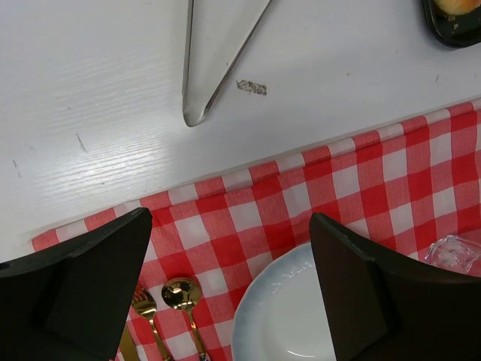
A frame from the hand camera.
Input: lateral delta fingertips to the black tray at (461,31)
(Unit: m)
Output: 0.239 m right, roughly.
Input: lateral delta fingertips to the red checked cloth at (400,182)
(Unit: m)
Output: 0.179 m right, roughly.
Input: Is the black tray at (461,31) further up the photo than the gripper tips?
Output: Yes.
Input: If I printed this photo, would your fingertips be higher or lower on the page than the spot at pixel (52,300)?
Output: In the photo, the fingertips appear higher than the spot at pixel (52,300).
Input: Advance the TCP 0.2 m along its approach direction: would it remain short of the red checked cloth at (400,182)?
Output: no
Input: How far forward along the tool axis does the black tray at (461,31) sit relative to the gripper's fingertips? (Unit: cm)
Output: Approx. 24.2 cm.
